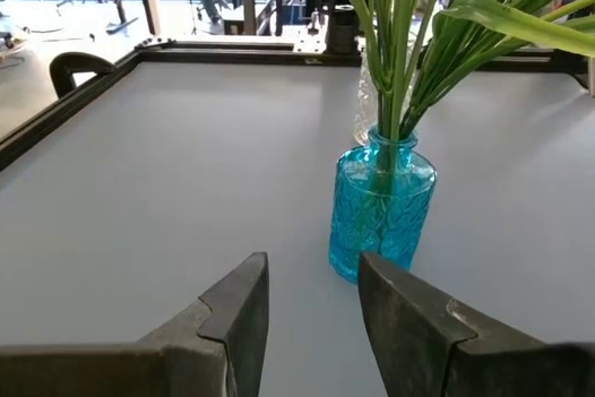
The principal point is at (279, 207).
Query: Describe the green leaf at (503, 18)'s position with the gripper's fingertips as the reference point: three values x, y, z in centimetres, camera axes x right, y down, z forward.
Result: (5.6, -7.5, -0.2)
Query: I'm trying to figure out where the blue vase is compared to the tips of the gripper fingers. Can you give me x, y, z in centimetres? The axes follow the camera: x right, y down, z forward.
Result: (5.5, -3.9, 11.7)
